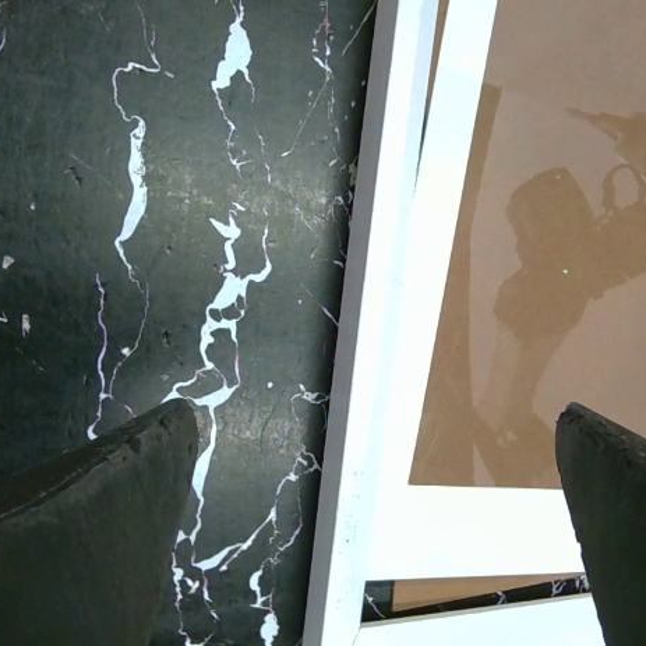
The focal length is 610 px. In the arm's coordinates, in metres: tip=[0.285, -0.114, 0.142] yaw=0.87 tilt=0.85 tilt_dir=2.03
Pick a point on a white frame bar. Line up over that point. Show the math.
White frame bar: at (523, 631)
Spot straight below the gripper: (257, 349)
Offset right in the picture ≈ 0.136 m
Offset up in the picture ≈ -0.158 m
Picture right, in the arm's axes = (cos(yaw), sin(yaw)) = (cos(0.87), sin(0.87)) = (0.645, 0.764)
Picture up, in the arm's axes = (-sin(yaw), cos(yaw)) = (-0.764, 0.645)
Move = offset right × picture right + offset up × picture up = 0.136 × (0.645, 0.764) + (-0.158) × (-0.764, 0.645) = (0.208, 0.002) m
Goal = tip + move = (0.285, -0.114) + (0.208, 0.002) = (0.493, -0.112) m
Length of the move = √(0.208² + 0.002²) = 0.208 m
Lined up before moving (within 0.02 m)? 0.208 ≥ 0.02, so no
